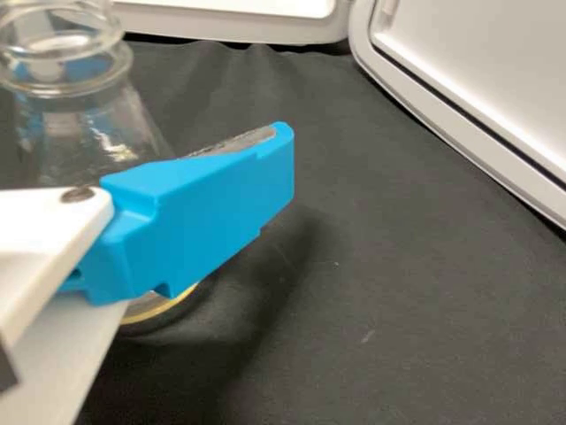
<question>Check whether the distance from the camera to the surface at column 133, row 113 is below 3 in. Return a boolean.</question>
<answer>False</answer>
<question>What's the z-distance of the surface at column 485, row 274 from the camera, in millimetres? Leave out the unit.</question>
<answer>205</answer>
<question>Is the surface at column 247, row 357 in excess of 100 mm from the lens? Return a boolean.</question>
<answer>True</answer>
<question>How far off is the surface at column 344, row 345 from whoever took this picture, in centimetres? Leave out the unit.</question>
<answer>17.4</answer>
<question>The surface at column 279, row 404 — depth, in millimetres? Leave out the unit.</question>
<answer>156</answer>
